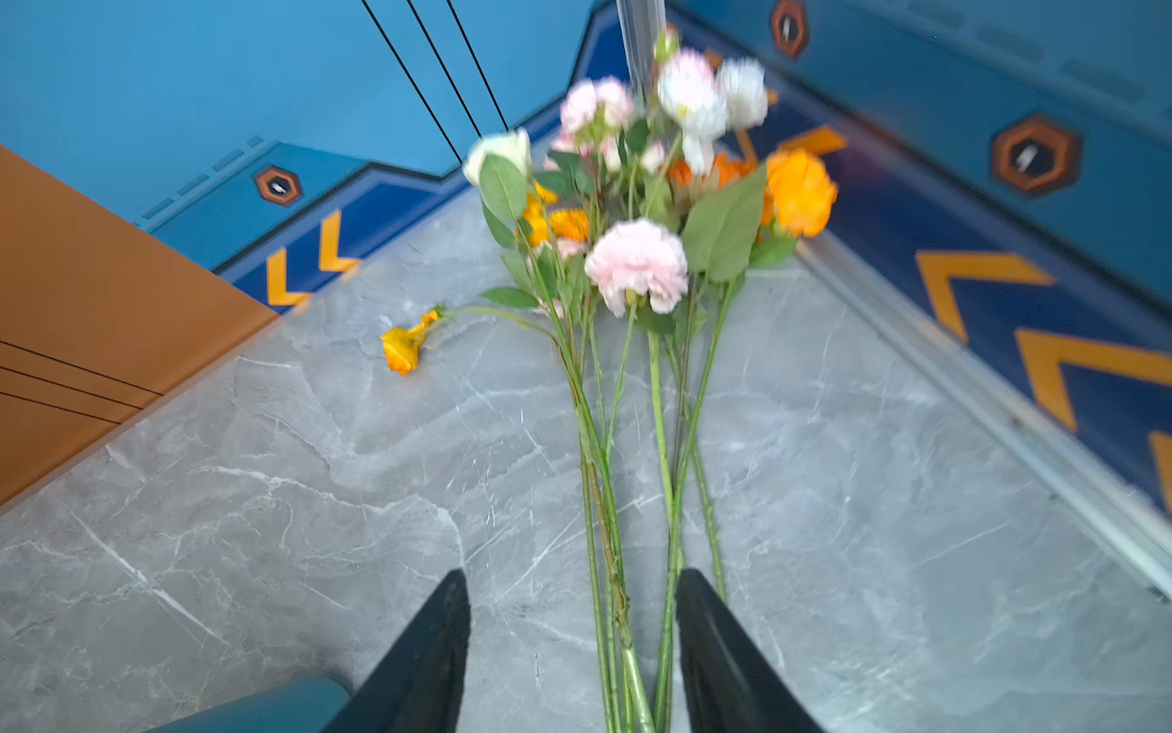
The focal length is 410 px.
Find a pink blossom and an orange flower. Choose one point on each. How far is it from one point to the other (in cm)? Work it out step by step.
Pink blossom: pixel (636, 258), depth ≈ 30.5 cm
Orange flower: pixel (803, 192), depth ≈ 36.3 cm
Offset across the image ≈ 17.0 cm
Depth offset = 36.3 - 30.5 = 5.8 cm
Distance = √(offset across the image² + depth offset²) = √(17.0² + 5.8²) = 18.0 cm
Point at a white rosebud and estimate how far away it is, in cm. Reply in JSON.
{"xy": [510, 146], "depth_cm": 40.0}
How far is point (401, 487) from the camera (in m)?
0.387
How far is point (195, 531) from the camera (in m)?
0.439
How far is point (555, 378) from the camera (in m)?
0.386
